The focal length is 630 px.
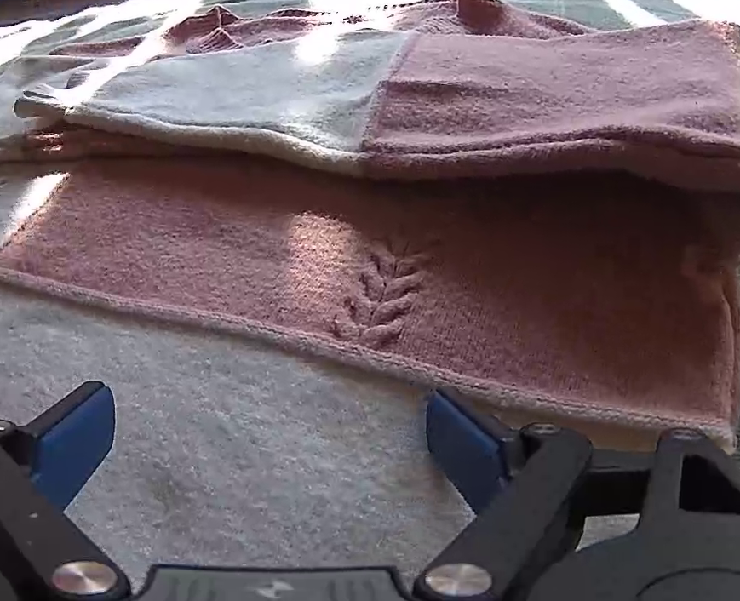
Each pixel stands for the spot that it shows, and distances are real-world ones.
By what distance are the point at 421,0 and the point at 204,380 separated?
31.2cm

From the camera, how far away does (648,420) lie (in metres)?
0.15

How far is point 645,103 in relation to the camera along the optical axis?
21.9 centimetres

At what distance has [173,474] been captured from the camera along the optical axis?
0.16 metres

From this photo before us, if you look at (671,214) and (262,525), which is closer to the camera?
(262,525)

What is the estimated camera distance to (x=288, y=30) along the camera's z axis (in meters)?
0.39

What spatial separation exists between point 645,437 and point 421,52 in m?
0.21

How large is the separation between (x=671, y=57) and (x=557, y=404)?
0.596ft

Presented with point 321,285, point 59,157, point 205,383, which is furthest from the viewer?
point 59,157

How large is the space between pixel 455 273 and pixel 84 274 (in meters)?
0.14

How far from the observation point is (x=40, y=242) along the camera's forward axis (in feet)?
0.81

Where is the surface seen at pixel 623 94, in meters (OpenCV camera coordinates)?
(0.105, -0.080, 0.233)

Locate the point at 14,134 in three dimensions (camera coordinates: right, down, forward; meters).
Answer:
(-0.197, -0.092, 0.307)

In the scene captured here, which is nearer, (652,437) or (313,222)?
(652,437)

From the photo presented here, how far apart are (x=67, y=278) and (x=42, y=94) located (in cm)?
16.5

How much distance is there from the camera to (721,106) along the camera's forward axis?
20.3cm

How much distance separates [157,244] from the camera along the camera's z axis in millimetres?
233

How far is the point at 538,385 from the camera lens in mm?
169

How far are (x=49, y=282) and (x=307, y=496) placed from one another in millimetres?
142

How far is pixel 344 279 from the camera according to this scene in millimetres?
206

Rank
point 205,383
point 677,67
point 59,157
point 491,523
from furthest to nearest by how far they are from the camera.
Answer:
point 59,157 > point 677,67 > point 205,383 > point 491,523

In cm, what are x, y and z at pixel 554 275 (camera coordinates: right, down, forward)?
(5.8, -0.7, 19.4)

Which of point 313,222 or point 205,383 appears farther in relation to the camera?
point 313,222
